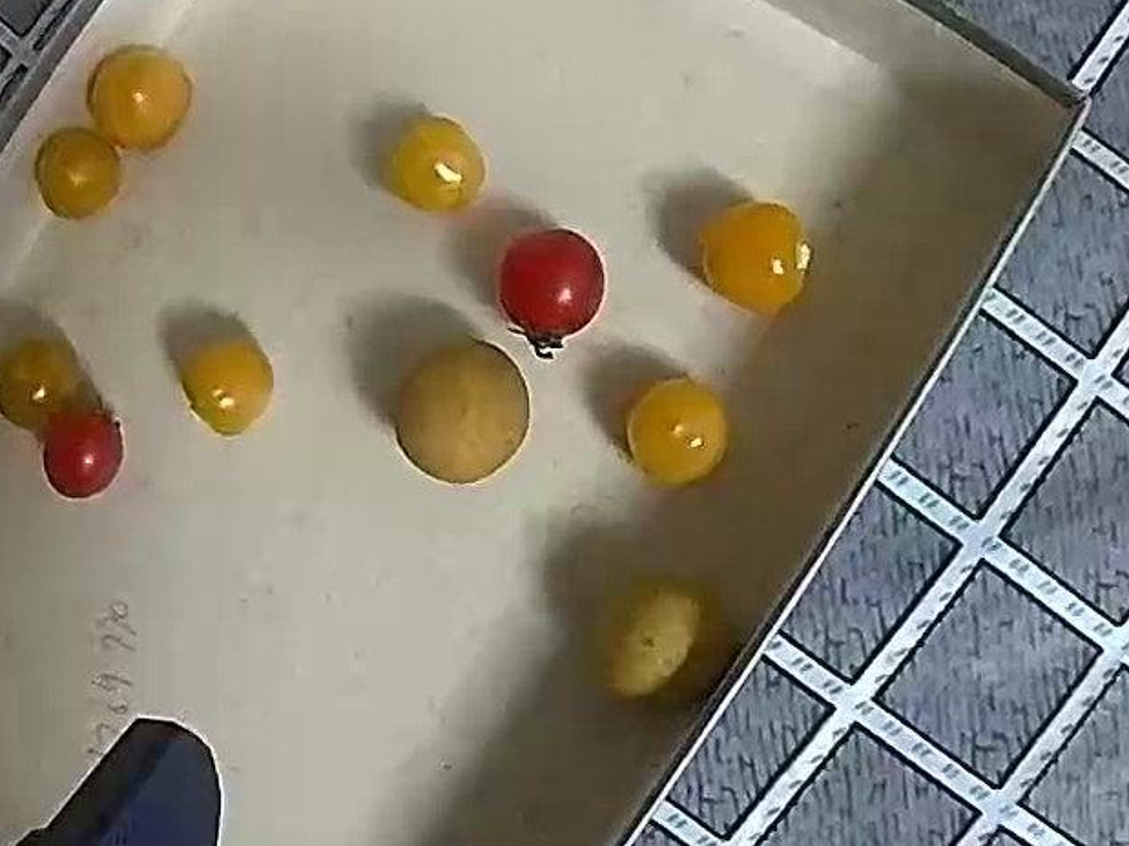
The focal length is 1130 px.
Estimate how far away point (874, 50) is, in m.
0.23
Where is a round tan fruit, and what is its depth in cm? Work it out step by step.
Pixel: (462, 409)
Edges: (406, 457), (517, 368)
Size in the image = √((517 − 406)² + (457 − 368)²) = 142 px
True size ≈ 2.8 cm
Depth = focal length × true size / size in the image = 1130 × 2.8 / 142 = 22.3 cm
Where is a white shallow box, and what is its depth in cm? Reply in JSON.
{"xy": [276, 810], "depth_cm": 22.5}
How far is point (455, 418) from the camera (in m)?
0.21
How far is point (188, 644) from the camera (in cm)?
23.0
